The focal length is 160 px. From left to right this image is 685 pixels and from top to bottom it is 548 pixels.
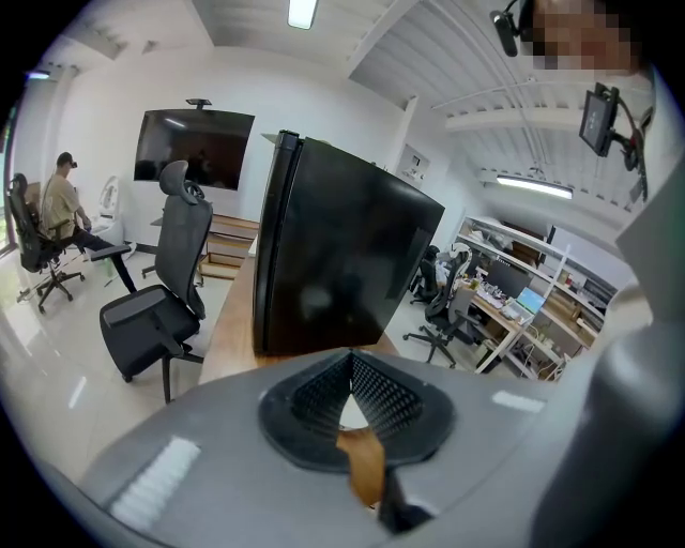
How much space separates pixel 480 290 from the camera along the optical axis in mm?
1801

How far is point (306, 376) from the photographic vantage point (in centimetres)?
7.1

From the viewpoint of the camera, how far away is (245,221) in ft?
5.305

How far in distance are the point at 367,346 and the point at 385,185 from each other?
48.2cm

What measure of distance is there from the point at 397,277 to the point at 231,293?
0.565 metres

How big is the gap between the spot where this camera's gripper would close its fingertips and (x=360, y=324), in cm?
33.3

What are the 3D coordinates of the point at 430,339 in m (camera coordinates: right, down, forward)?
(0.949, 0.759, 1.593)

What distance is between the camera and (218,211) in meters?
1.475

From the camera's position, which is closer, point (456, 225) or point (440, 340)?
point (440, 340)

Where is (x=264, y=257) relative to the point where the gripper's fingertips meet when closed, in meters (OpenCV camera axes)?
(-0.145, -0.078, 0.149)

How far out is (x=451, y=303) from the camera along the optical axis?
4.544ft

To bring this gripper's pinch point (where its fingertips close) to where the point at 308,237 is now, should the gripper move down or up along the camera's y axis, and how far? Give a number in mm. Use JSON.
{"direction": "up", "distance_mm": 112}

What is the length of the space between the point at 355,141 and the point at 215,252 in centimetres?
209.9

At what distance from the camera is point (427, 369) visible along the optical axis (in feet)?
0.235

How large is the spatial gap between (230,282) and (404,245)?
1883 millimetres

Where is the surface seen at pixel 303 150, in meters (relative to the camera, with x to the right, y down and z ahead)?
(-0.060, -0.176, 0.198)

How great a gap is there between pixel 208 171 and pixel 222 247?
0.834 metres

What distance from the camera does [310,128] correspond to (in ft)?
4.636

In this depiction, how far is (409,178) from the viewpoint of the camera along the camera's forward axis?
1872 millimetres

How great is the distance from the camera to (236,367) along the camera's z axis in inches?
12.15

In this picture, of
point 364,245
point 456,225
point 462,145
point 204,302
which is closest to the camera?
point 364,245

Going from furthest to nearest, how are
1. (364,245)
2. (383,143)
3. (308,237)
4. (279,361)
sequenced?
(383,143) → (279,361) → (364,245) → (308,237)

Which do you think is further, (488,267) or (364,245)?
(488,267)

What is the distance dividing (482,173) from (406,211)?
388.9cm

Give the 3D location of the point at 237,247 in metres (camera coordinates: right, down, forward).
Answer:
(-1.225, -0.271, 1.627)

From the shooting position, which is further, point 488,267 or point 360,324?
point 488,267

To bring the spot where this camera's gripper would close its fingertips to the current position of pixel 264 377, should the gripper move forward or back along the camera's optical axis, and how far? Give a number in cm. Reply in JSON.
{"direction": "back", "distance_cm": 4.3}
